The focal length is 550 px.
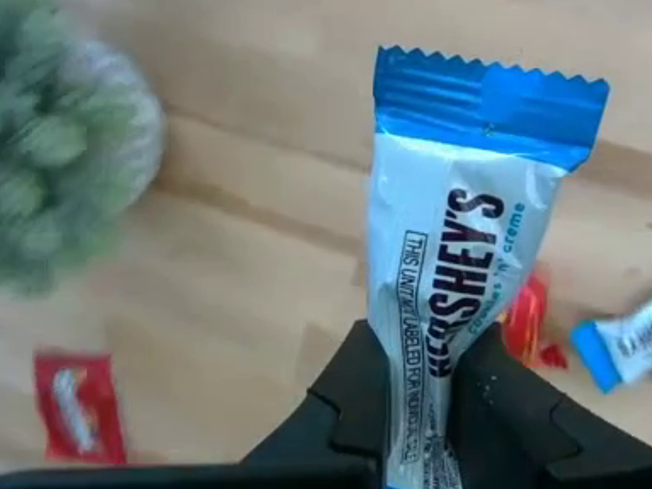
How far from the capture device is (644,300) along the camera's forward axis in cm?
22.8

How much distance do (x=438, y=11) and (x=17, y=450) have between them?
0.421m

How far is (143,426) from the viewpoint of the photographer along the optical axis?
14.57 inches

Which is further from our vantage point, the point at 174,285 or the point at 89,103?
the point at 174,285

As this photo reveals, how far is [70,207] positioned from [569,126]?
20.5cm

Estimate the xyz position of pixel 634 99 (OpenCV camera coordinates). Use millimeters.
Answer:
(124, -59, 213)

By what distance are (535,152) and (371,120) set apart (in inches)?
7.45

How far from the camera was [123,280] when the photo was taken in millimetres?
346

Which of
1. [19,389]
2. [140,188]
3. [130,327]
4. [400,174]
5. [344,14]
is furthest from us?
[19,389]

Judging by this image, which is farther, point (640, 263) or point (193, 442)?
point (193, 442)

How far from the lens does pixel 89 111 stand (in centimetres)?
22.4

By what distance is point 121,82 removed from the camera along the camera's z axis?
268 mm

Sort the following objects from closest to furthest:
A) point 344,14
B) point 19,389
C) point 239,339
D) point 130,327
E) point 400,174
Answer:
point 400,174 → point 344,14 → point 239,339 → point 130,327 → point 19,389

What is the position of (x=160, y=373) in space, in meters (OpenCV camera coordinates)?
(-0.101, 0.080, 0.353)

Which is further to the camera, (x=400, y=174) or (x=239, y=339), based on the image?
(x=239, y=339)

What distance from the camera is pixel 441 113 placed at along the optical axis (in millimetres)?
79

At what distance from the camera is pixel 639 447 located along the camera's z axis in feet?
0.190

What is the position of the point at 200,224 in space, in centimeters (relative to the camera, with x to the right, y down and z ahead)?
(-6.8, -1.1, 31.4)

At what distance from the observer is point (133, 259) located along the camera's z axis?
1.111 ft

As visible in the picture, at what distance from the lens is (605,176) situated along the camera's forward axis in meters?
0.224

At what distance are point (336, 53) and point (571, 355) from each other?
0.582ft

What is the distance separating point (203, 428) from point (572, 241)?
0.247 metres
